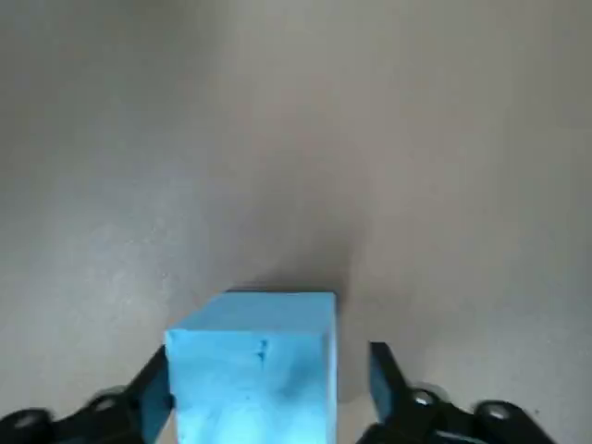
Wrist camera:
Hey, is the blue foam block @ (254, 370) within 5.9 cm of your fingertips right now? Yes.
